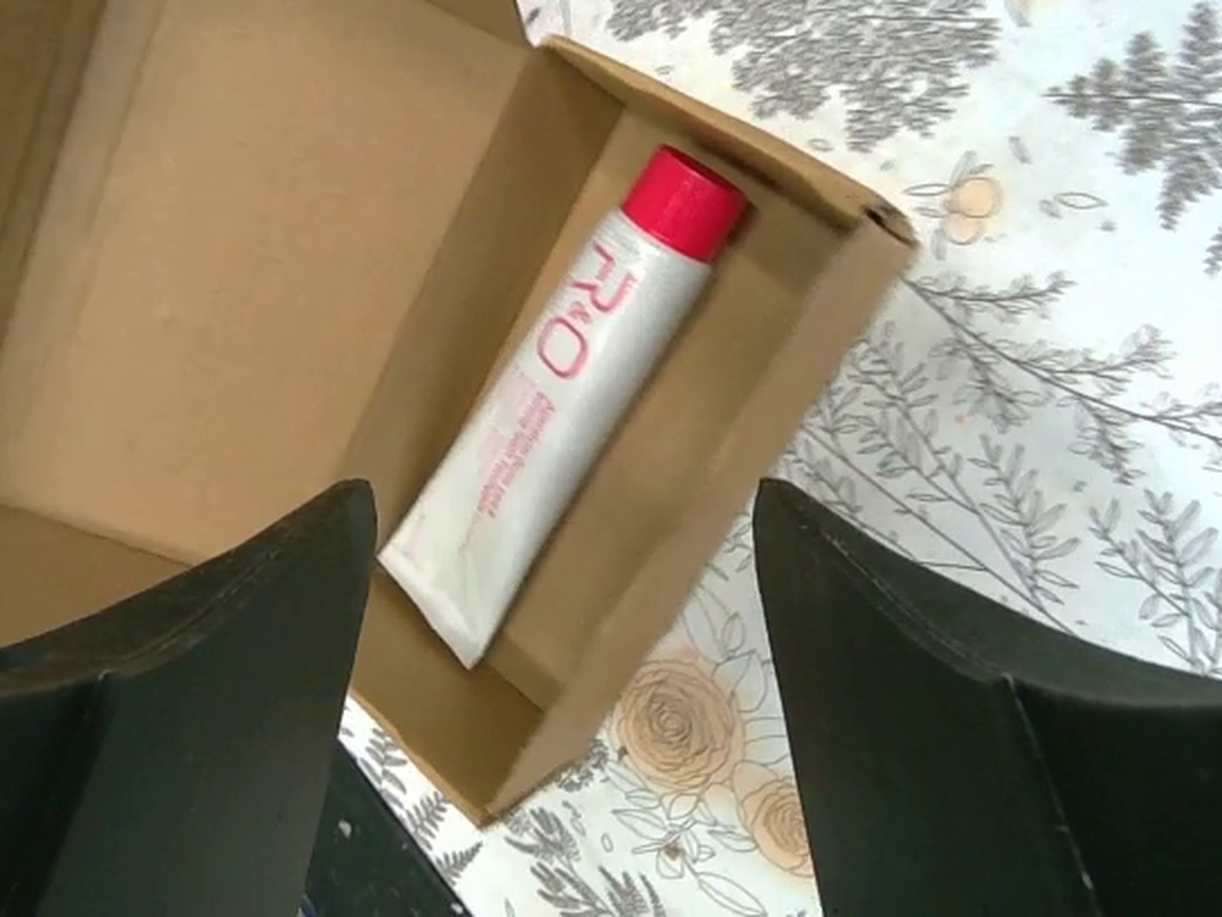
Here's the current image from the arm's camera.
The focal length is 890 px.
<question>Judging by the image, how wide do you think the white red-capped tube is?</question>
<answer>That'd be about 3.4 cm.</answer>
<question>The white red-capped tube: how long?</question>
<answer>Around 14.4 cm long.</answer>
